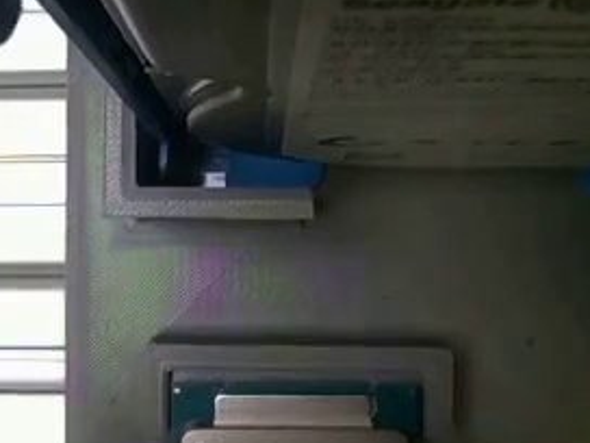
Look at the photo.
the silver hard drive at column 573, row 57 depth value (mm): 76
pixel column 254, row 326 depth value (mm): 169
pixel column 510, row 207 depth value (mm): 172
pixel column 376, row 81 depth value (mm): 85
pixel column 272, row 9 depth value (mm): 62
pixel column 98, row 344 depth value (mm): 169
